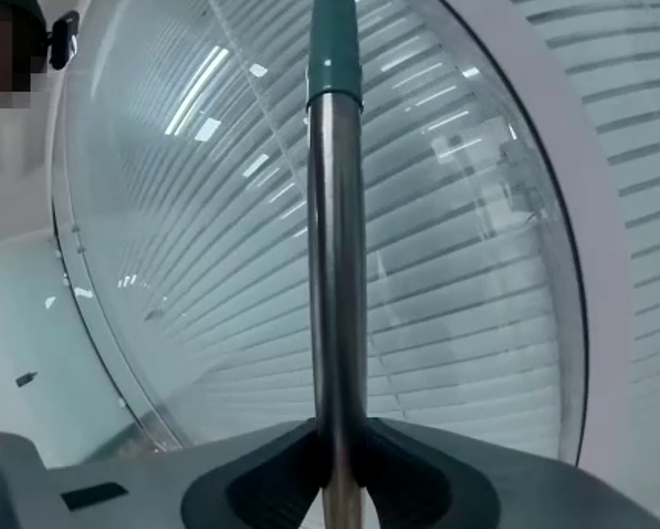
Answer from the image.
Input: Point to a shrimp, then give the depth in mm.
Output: not visible
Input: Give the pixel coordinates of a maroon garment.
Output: no maroon garment in this image
